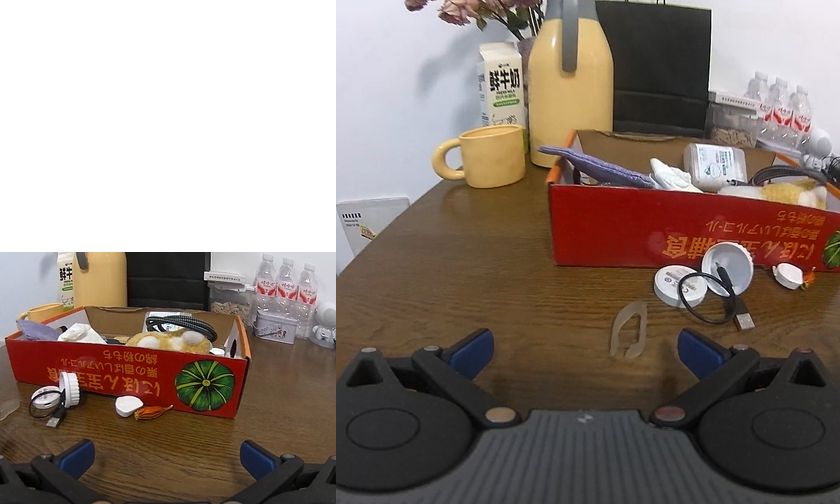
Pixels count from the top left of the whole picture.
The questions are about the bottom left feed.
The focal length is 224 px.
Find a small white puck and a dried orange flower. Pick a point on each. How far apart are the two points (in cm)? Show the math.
Small white puck: at (128, 406), depth ≈ 23.3 cm
Dried orange flower: at (151, 412), depth ≈ 22.8 cm
Offset across the image ≈ 2.5 cm
Depth offset = 23.3 - 22.8 = 0.5 cm
Distance = sqrt(offset across the image^2 + depth offset^2) = sqrt(2.5^2 + 0.5^2) = 2.5 cm
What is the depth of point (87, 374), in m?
0.248
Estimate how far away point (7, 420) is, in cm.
21.5
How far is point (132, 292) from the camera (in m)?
0.585
